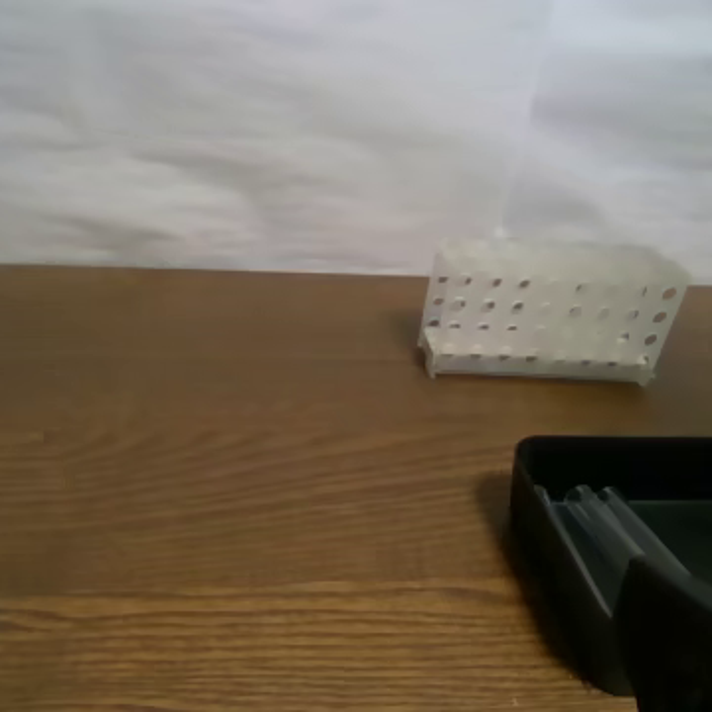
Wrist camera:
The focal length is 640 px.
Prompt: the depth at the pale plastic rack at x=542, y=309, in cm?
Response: 47.5 centimetres.

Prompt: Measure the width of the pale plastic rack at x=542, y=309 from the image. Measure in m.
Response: 0.102 metres.

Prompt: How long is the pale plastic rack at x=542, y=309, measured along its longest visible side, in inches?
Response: 7.5 inches.

